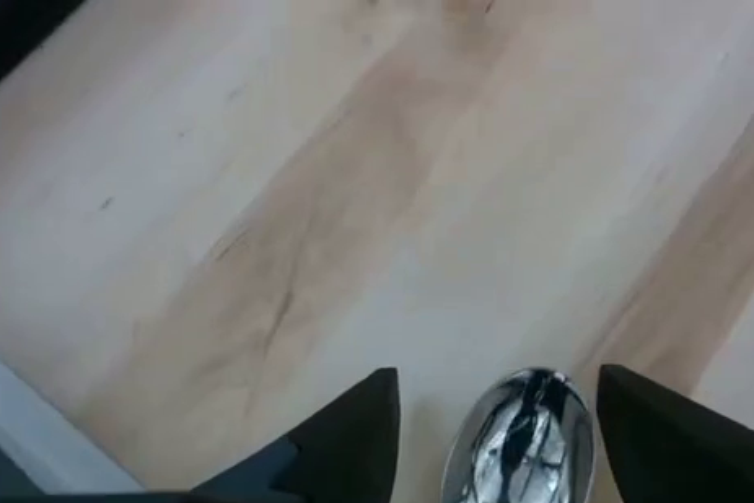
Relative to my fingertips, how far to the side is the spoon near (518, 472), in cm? right by 0.6
